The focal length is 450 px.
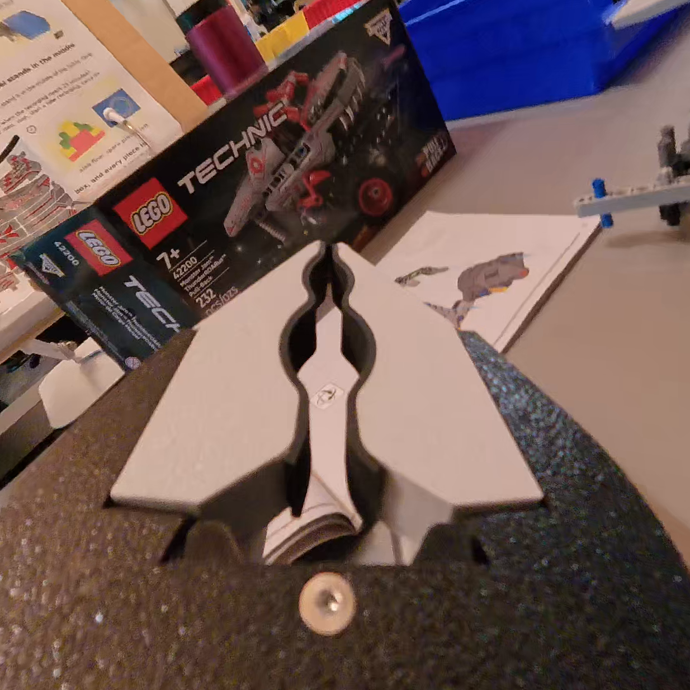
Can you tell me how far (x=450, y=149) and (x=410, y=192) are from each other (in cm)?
6.1

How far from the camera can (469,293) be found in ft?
0.809

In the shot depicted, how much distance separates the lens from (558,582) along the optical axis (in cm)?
6.0

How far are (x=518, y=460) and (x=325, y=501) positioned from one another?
0.385ft

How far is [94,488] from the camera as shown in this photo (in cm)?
6.7

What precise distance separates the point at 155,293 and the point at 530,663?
0.268 meters

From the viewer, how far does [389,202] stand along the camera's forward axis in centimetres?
35.2

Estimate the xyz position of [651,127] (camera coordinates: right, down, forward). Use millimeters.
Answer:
(188, -135, 269)

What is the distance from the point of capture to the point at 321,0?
1.736 metres

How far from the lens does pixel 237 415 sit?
0.257ft

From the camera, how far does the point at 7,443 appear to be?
1.409ft

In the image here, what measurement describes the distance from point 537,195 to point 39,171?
0.359 meters

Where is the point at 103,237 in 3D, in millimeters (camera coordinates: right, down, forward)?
(-138, -62, 247)

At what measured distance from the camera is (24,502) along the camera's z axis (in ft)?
0.214

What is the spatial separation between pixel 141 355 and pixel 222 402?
0.263 m

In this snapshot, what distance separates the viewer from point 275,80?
10.65 inches

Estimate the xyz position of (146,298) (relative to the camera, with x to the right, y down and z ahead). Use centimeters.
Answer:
(-12.5, -3.0, 27.6)
